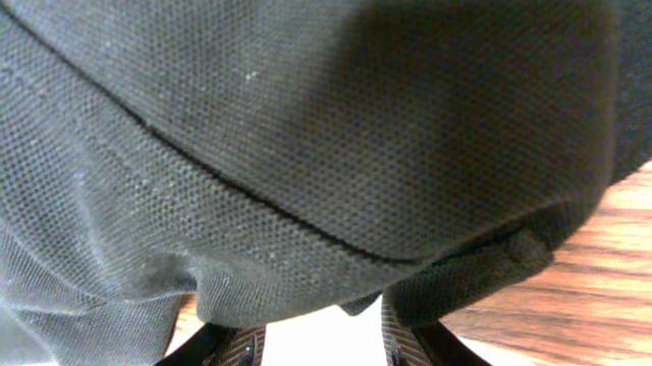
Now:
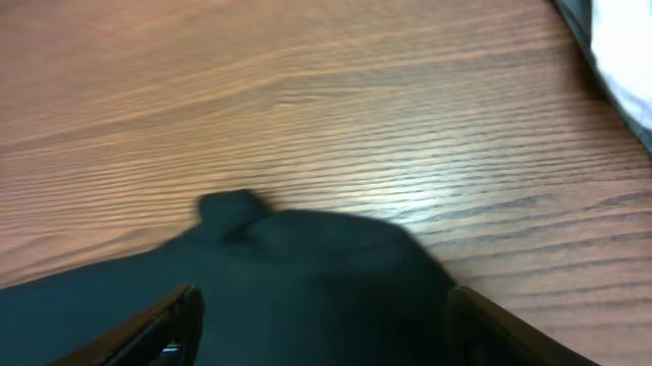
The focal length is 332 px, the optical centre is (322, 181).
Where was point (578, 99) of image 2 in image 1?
out of view
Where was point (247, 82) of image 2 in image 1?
out of view
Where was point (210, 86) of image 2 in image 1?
out of view
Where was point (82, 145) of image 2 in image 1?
out of view
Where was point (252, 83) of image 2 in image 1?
out of view
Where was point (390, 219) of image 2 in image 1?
out of view
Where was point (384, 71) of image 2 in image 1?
out of view
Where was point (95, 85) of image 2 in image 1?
out of view
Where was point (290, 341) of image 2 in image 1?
out of view
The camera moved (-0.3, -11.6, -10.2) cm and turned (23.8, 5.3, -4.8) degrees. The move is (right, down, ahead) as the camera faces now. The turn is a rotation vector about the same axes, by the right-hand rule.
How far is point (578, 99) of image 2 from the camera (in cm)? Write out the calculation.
Match in image 1: out of view, so can't triangulate
Depth by eye ≈ 18.8 cm
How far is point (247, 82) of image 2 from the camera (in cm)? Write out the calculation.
Match in image 1: out of view, so can't triangulate
Depth by eye ≈ 25.3 cm
